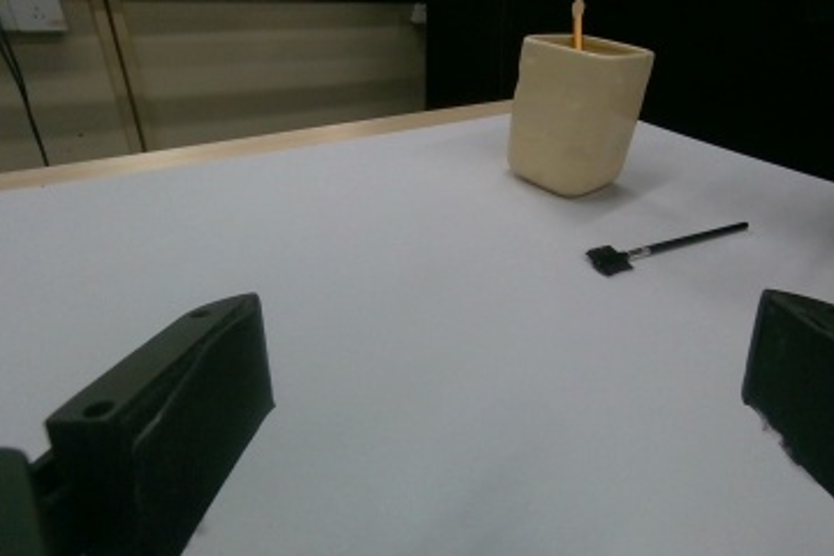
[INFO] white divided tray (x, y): not found
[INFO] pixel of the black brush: (661, 246)
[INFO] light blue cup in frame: no
